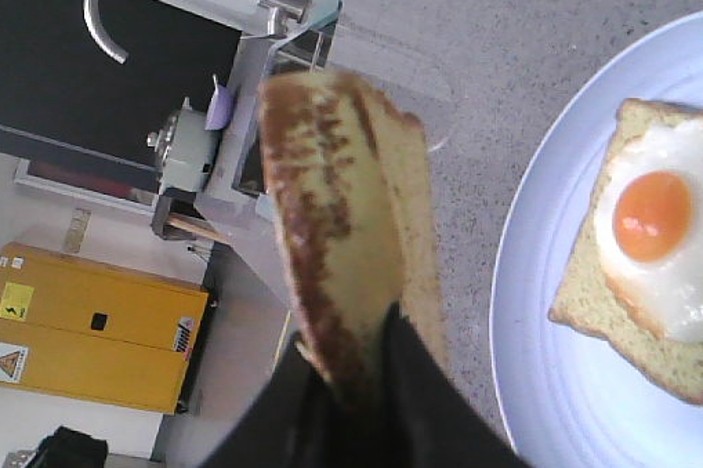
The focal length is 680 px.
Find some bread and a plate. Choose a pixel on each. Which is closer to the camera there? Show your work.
Bread: pixel (344, 156), depth ≈ 10.5 cm
Plate: pixel (665, 467), depth ≈ 28.0 cm
Comparison: 10.5 < 28.0
Closer: bread
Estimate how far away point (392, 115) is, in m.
0.141
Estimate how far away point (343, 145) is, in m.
0.105
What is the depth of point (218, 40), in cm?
202.8
